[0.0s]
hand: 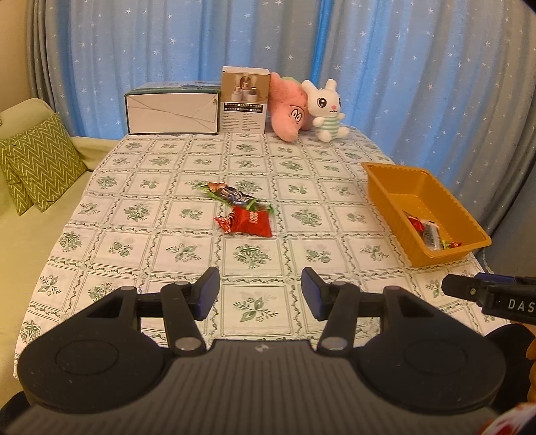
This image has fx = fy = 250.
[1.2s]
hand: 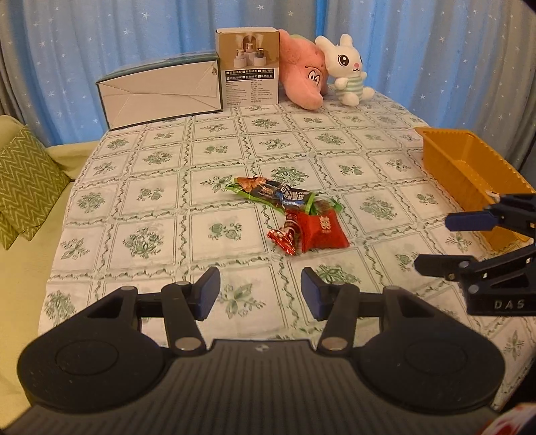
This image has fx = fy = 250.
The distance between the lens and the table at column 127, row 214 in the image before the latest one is 39 cm.
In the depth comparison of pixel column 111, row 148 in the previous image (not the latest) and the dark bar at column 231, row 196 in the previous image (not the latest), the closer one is the dark bar at column 231, row 196 in the previous image (not the latest).
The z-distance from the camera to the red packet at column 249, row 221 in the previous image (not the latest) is 38 cm.
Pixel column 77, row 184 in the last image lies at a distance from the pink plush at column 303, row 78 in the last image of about 51 cm.
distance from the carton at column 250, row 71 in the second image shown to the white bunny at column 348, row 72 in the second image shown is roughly 23 cm
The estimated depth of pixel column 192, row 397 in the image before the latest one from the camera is 4 cm.
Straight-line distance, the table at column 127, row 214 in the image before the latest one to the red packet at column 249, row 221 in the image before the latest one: 22 cm.
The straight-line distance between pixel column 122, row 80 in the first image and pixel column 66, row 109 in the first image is 45 cm.
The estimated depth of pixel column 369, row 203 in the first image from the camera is 50 cm.
